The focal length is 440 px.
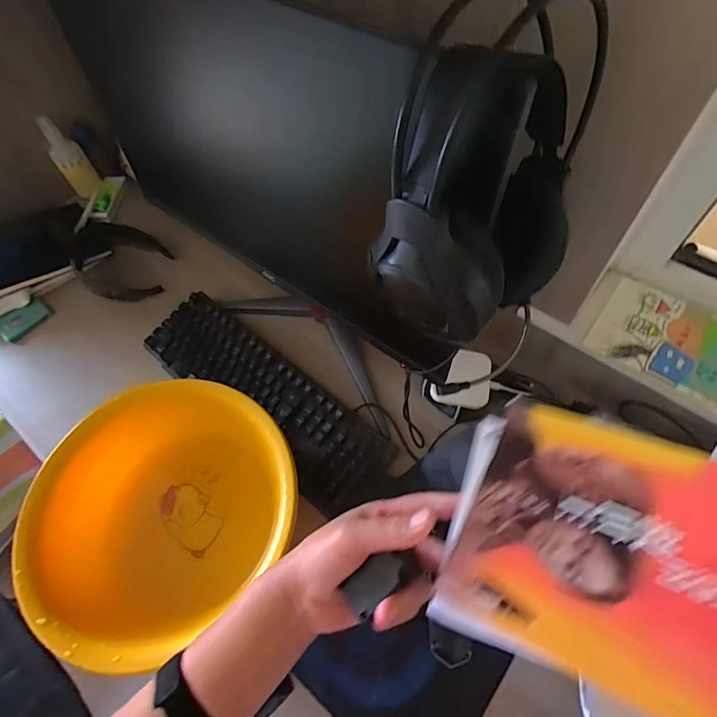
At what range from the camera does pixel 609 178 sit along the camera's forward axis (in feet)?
1.339

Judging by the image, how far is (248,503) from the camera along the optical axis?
0.606 metres

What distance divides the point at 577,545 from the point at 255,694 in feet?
0.798

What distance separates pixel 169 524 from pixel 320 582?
14.78 inches

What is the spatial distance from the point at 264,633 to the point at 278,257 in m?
0.683

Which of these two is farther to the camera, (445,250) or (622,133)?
(622,133)

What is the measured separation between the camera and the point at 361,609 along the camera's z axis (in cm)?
30.3

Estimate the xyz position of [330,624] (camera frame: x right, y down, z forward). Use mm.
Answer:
(-21, 195, 323)

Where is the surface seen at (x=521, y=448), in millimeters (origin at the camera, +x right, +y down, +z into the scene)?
(114, 63, 309)

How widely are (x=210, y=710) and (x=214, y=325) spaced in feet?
1.722

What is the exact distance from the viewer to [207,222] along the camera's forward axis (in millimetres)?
758

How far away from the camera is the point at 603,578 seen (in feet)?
0.834

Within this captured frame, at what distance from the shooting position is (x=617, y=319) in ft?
1.881

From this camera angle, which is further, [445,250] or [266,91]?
[266,91]

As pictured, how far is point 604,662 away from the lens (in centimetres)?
23.1

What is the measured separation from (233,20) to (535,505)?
2.581 ft

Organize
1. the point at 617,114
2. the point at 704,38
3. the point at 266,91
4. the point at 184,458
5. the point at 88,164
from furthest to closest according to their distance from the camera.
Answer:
the point at 88,164 → the point at 266,91 → the point at 184,458 → the point at 617,114 → the point at 704,38

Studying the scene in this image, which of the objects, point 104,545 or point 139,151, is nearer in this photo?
point 104,545

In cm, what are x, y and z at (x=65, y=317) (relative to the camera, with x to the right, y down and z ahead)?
(-52.1, -7.4, 78.3)

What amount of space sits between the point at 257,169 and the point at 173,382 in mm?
424

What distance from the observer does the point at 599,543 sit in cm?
26.7

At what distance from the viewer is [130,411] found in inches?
23.03

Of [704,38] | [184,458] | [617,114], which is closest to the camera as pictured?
[704,38]
